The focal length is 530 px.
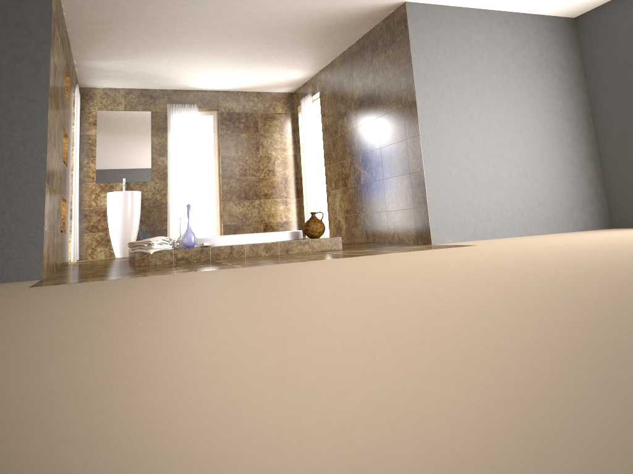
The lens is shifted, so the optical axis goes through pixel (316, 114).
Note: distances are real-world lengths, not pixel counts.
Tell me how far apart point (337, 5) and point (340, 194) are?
107 inches

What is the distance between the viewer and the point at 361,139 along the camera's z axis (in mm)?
6574

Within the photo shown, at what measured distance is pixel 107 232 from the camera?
7.63 meters

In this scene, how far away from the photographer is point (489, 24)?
5.97 metres

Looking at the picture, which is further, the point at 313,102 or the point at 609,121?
the point at 313,102

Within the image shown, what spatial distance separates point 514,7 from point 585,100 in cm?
141

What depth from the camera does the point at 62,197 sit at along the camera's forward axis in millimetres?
5535

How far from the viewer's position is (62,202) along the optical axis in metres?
5.91

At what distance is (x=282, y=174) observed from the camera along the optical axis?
873cm

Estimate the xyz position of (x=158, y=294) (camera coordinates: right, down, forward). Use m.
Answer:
(-0.70, 0.81, 2.38)

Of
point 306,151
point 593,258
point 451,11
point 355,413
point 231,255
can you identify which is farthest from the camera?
point 306,151

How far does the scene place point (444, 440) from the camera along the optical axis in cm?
62

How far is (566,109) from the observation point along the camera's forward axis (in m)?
6.09

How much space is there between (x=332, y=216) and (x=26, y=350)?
625 centimetres

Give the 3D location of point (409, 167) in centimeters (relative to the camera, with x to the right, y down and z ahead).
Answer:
(96, 55, 551)

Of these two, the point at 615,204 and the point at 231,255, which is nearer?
the point at 231,255

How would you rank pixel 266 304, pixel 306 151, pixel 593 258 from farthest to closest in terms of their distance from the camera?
pixel 306 151, pixel 593 258, pixel 266 304

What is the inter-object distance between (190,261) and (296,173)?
4.02 metres

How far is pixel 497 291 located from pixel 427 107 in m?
3.76

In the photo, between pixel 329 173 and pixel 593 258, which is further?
pixel 329 173

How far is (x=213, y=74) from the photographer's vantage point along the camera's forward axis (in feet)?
25.5

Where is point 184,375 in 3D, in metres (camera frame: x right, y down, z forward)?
(-0.24, 0.48, 0.98)

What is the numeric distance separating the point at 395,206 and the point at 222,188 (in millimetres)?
3456
